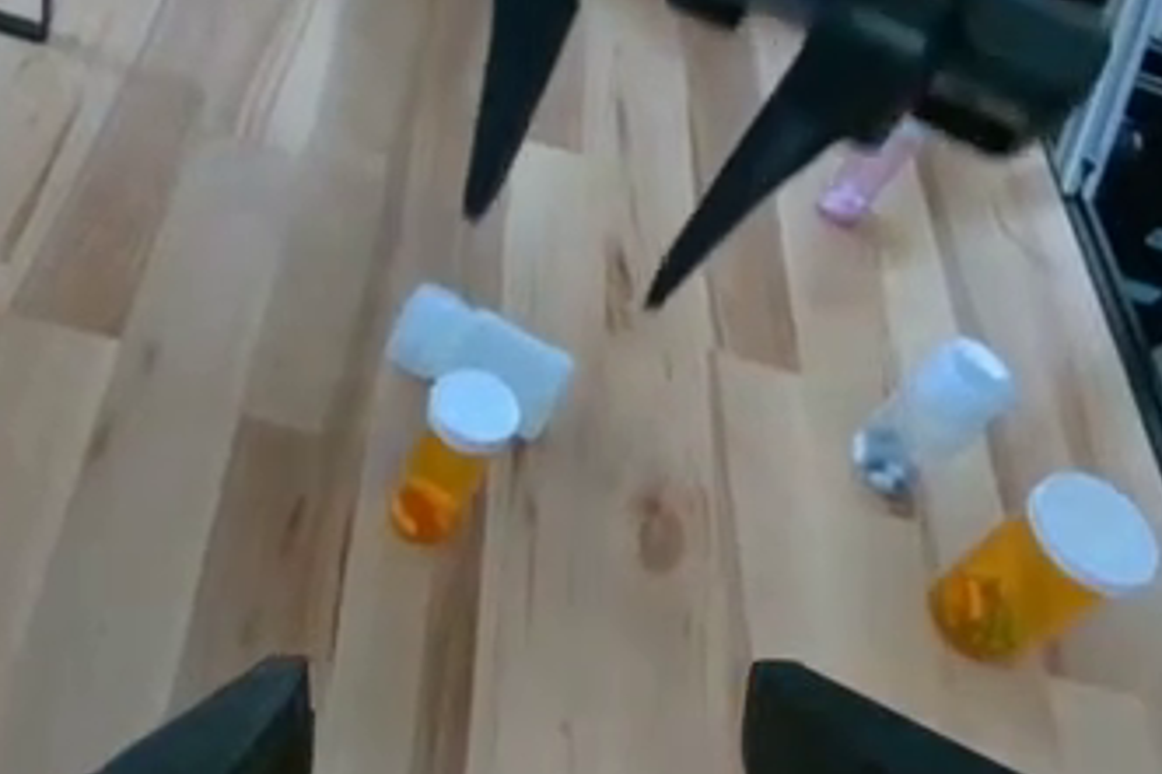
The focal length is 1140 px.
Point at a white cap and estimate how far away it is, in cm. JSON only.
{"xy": [1090, 527], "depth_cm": 37.4}
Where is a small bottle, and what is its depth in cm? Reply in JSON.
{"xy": [467, 404], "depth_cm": 33.0}
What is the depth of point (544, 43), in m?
0.291
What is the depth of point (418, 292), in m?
0.397
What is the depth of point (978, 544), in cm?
41.1
